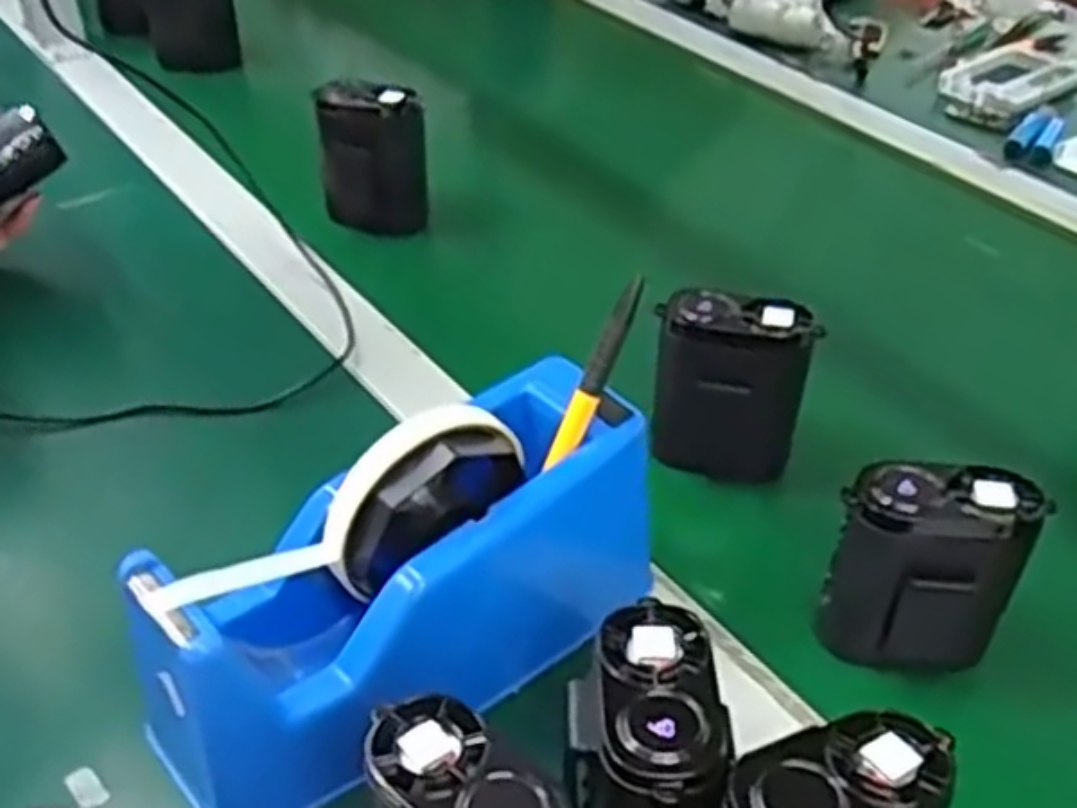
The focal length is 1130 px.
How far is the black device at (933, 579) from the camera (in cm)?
43.7
